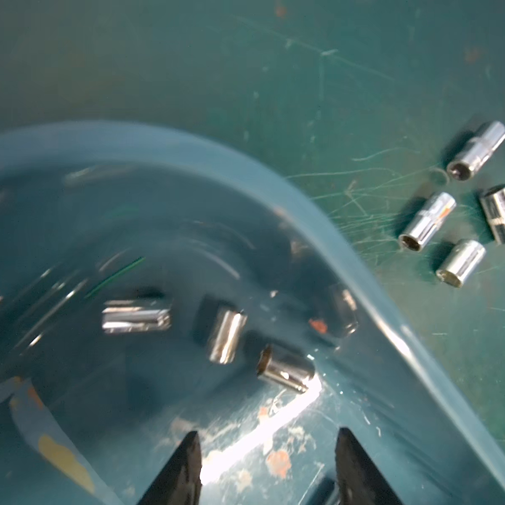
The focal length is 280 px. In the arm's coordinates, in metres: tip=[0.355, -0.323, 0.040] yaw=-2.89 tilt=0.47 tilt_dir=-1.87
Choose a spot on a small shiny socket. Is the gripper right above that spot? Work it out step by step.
Small shiny socket: pixel (499, 207)
Spot straight below the gripper: (256, 386)
Gap right in the image ≈ 0.118 m
Gap up in the image ≈ 0.071 m
Image right, in the arm's axes = (cos(yaw), sin(yaw)) = (cos(-2.89), sin(-2.89)) = (-0.969, -0.249)
Image up, in the arm's axes = (-sin(yaw), cos(yaw)) = (0.249, -0.969)
Move = gap right × image right + gap up × image up = 0.118 × (-0.969, -0.249) + 0.071 × (0.249, -0.969) = (-0.097, -0.098) m
Target = tip + move = (0.355, -0.323) + (-0.097, -0.098) = (0.258, -0.421) m
Length of the move = √((-0.097)² + (-0.098)²) = 0.138 m
Lined up (within 0.02 m)? 0.138 ≥ 0.02, so no
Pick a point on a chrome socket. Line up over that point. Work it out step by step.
Chrome socket: pixel (479, 148)
Spot straight below the gripper: (256, 386)
Gap right in the image ≈ 0.105 m
Gap up in the image ≈ 0.096 m
Image right, in the arm's axes = (cos(yaw), sin(yaw)) = (cos(-2.89), sin(-2.89)) = (-0.969, -0.249)
Image up, in the arm's axes = (-sin(yaw), cos(yaw)) = (0.249, -0.969)
Move = gap right × image right + gap up × image up = 0.105 × (-0.969, -0.249) + 0.096 × (0.249, -0.969) = (-0.078, -0.119) m
Target = tip + move = (0.355, -0.323) + (-0.078, -0.119) = (0.277, -0.442) m
Length of the move = √((-0.078)² + (-0.119)²) = 0.142 m
Lined up already (within 0.02 m)? 0.142 ≥ 0.02, so no
